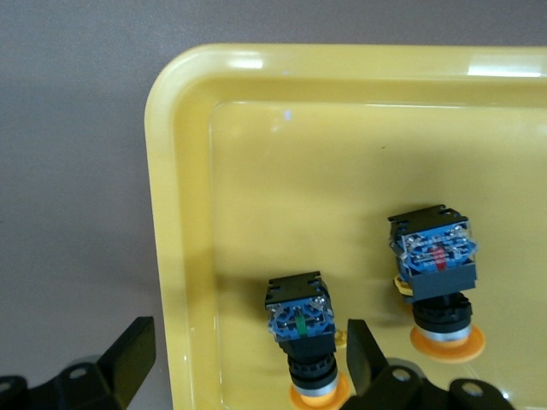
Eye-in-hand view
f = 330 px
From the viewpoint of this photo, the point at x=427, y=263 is 16.7 cm away.
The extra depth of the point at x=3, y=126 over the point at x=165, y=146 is 3.2 cm.
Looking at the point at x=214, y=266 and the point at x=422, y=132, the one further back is the point at x=214, y=266.
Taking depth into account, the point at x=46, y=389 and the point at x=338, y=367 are 17.3 cm apart.
